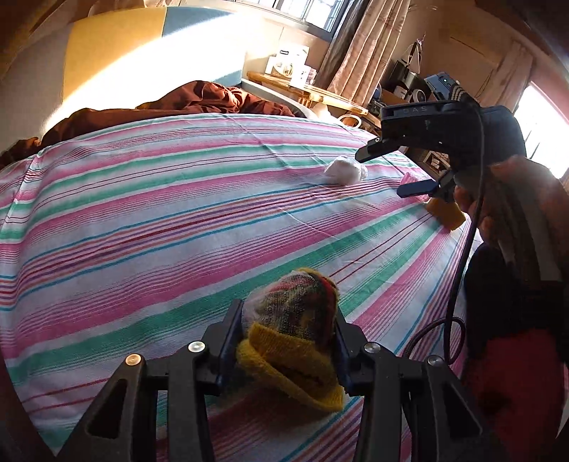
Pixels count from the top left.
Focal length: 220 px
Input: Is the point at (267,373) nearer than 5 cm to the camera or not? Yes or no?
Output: no
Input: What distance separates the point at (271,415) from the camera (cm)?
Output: roughly 8.8 cm
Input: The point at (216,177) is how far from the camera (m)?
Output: roughly 0.207 m
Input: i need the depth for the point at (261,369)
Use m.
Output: roughly 0.079 m
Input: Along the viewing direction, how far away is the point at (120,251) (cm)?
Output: roughly 12.1 cm
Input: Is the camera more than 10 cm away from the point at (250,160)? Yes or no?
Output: yes
